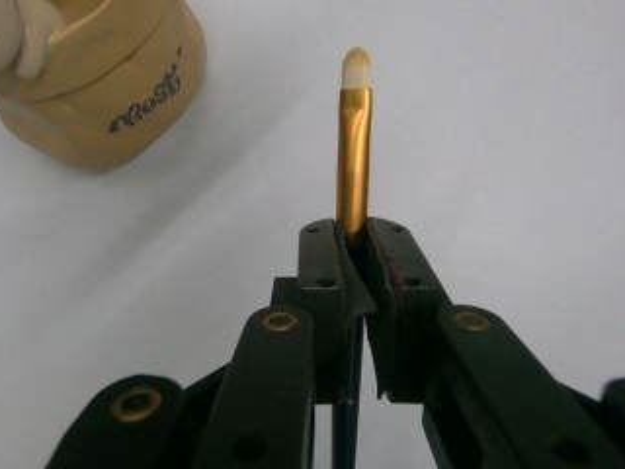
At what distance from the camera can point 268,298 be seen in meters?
0.181

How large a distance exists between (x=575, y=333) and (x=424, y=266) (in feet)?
0.480

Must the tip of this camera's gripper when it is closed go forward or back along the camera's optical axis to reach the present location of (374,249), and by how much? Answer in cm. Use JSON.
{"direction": "back", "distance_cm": 1.8}

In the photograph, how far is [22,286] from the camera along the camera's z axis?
17.3 cm

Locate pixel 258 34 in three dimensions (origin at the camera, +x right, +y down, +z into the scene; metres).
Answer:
(-0.025, -0.094, 0.198)

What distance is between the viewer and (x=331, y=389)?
3.13 inches

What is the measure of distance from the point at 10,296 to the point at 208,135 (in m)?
0.105

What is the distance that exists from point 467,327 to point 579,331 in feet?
0.504

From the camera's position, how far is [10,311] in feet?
0.561

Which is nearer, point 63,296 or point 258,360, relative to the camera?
point 258,360

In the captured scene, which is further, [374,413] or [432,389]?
[374,413]

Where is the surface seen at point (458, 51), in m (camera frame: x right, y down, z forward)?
(0.070, -0.088, 0.205)

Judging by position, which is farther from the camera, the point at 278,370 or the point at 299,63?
the point at 299,63

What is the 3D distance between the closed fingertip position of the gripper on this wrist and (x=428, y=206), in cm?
9.3

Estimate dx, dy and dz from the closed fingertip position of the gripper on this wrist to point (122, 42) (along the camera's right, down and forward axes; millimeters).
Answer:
(-65, -65, 11)

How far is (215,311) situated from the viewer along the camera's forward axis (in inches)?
7.02

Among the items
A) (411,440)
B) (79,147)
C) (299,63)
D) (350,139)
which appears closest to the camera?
(350,139)

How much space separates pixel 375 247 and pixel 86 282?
13.6 cm

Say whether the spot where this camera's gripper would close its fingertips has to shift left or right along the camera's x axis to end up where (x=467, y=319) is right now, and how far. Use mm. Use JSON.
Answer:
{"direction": "right", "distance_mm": 19}

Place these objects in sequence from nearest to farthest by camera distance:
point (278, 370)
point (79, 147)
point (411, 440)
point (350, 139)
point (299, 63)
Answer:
point (278, 370) → point (350, 139) → point (79, 147) → point (411, 440) → point (299, 63)

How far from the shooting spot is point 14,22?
98 mm

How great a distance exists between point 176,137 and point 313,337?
14.5 cm

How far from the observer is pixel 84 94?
13.1 centimetres

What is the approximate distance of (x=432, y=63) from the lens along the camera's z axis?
0.666 feet

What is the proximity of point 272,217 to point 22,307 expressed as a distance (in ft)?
0.357

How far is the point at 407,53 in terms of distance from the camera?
203mm

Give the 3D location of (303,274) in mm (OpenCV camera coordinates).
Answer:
(-2, 8, 83)
